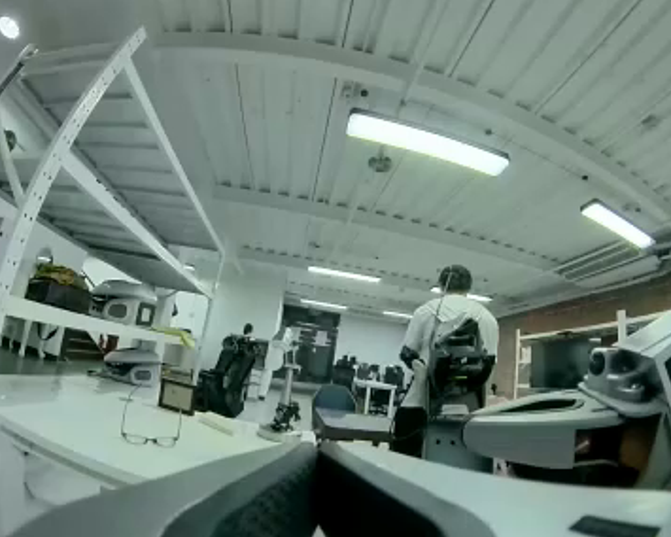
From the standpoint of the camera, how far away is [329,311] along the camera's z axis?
196.18 inches

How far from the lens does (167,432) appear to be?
24.66 inches

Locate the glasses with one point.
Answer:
(137, 439)

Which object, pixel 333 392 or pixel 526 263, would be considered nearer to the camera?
pixel 333 392

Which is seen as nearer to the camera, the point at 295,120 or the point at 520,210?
the point at 295,120

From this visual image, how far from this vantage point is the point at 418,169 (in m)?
2.69

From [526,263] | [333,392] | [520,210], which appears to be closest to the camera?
[333,392]

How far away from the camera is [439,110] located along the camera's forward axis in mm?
1989

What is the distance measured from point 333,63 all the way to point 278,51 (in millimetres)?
335

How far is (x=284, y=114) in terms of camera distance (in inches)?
87.86

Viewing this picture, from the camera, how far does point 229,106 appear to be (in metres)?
2.16

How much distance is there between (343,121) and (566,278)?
3.99 meters

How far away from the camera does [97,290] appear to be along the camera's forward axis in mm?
1352

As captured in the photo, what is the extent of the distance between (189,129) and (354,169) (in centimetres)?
161.5

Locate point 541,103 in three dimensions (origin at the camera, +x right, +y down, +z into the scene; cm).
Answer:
(147.3, -119.9, 168.6)

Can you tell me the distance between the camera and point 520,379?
419.3 centimetres

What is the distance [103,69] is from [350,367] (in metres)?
4.85

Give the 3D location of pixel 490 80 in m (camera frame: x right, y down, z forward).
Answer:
(1.052, -1.279, 1.653)
